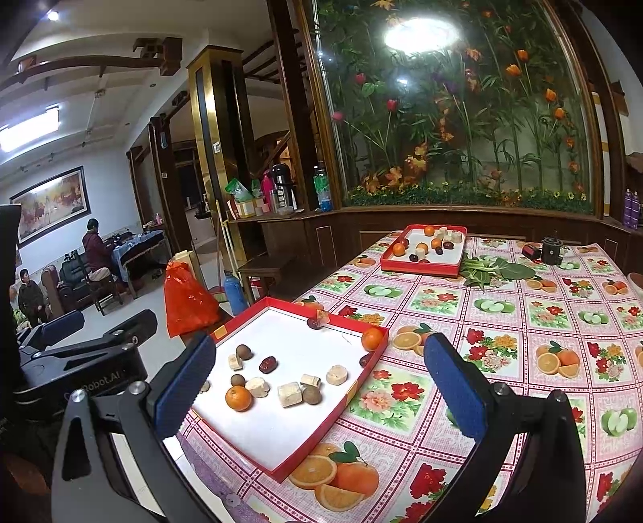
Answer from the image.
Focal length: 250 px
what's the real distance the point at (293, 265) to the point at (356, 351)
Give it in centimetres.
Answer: Just about 134.6 cm.
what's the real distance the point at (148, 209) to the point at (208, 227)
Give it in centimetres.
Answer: Just about 140.0 cm.
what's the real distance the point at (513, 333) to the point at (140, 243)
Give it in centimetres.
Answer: Just about 397.7 cm.
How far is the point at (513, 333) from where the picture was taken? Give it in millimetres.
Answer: Estimated at 299 mm.
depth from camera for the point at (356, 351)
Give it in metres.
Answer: Around 0.354 m.
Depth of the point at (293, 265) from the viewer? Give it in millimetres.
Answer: Depth: 1674 mm.
